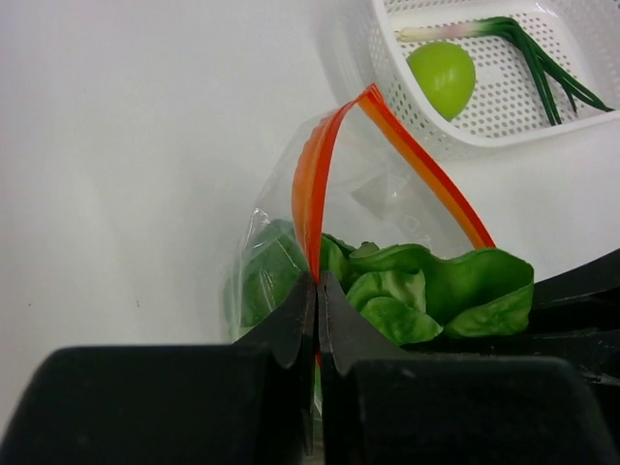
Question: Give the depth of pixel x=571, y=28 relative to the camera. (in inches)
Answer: 20.2in

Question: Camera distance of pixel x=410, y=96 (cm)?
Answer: 35.1cm

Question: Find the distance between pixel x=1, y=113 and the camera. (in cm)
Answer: 35.0cm

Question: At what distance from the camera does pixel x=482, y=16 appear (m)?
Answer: 0.495m

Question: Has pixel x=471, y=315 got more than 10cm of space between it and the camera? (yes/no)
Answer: yes

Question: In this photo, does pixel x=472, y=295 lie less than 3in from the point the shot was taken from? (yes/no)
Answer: no

